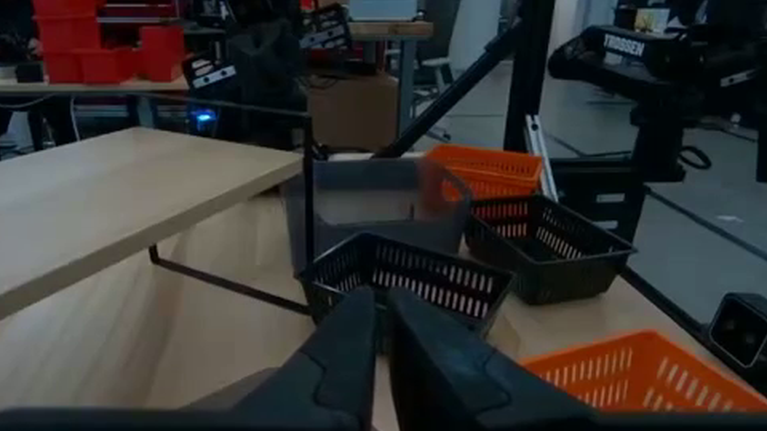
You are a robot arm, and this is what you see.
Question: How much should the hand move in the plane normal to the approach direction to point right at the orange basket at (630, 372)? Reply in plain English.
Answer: The alignment correction needed for the orange basket at (630, 372) in the tool frame is 18.8 cm right and 16.0 cm down.

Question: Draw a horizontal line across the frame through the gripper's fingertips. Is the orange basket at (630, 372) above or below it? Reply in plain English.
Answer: In the frame, the orange basket at (630, 372) is below the gripper's fingertips.

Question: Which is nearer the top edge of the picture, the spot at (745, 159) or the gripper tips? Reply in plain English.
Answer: The spot at (745, 159) is nearer the top of the picture than the gripper tips.

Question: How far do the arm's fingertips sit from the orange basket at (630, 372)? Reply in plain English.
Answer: From the end effector fingertips to the orange basket at (630, 372) it is 31.7 cm.

